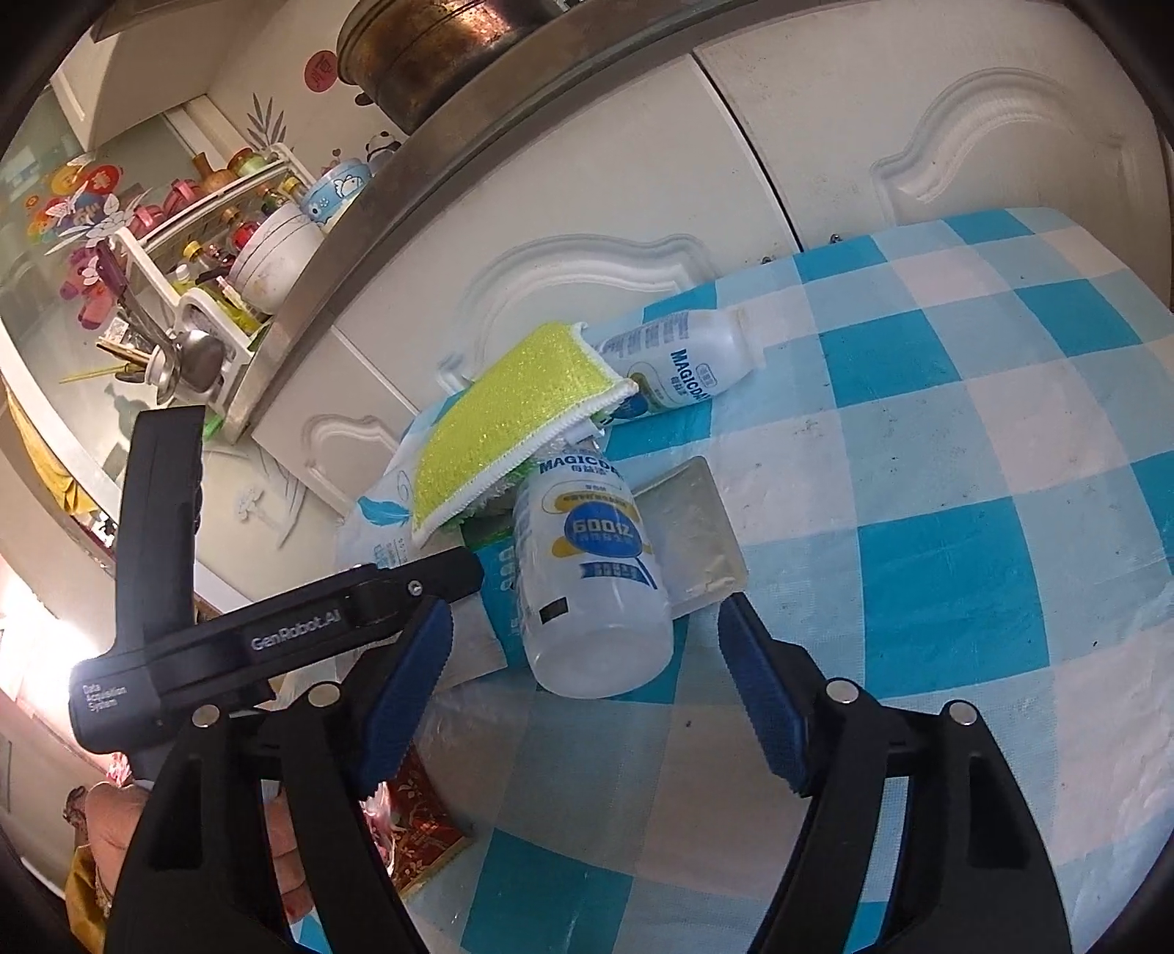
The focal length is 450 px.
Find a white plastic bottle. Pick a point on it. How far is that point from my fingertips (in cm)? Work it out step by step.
Where the fingertips would meet: pixel (593, 610), depth ≈ 12.9 cm
White plastic bottle: pixel (596, 624), depth ≈ 9.7 cm
Ahead = object depth − fingertip depth = 9.7 − 12.9 = -3.2 cm
Right of the fingertips ≈ 0.0 cm
Down from the fingertips ≈ -0.6 cm
Total distance = √(ahead² + right² + down²) = √((-3.2)² + 0.0² + (-0.6)²) = 3.3 cm
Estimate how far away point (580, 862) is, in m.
0.10
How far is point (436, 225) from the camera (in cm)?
29.4
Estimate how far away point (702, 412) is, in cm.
20.2
